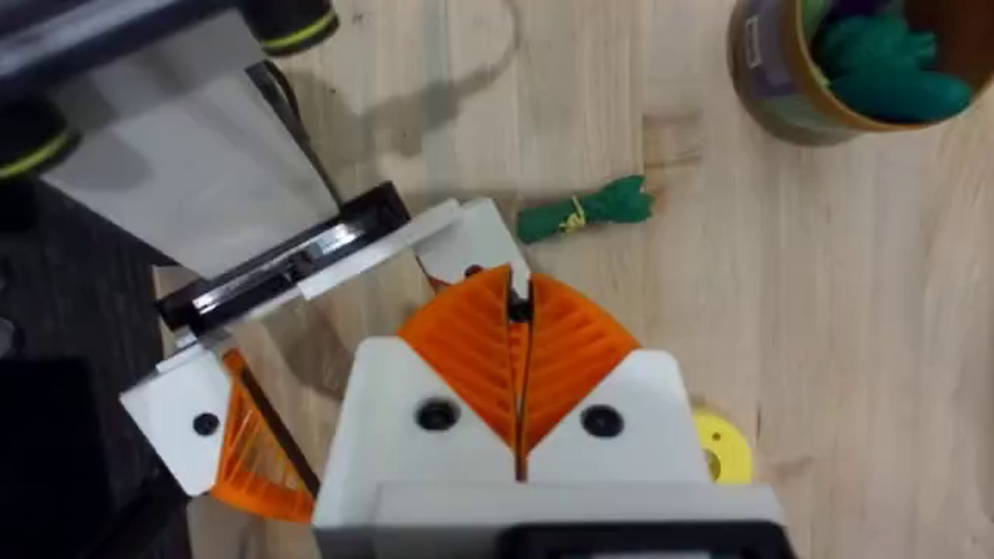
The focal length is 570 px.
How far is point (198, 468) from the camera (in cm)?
23.7
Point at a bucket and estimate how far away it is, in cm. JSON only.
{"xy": [841, 70], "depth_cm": 38.0}
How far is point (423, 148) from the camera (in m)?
0.410
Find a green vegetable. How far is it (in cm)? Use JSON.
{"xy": [587, 210], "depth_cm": 40.8}
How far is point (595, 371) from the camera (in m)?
0.143
